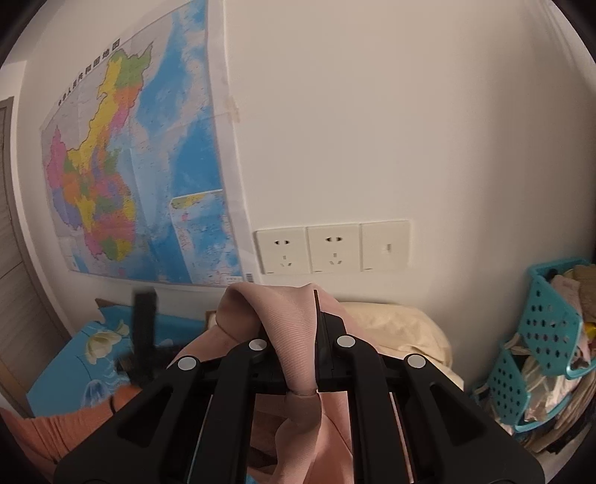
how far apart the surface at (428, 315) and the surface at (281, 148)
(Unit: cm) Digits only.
40.8

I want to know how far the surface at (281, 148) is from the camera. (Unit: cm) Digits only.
31.3

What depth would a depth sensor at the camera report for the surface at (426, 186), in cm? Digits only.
30.4

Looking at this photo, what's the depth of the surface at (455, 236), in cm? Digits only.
32.6

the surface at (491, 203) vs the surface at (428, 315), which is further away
surface at (428, 315)

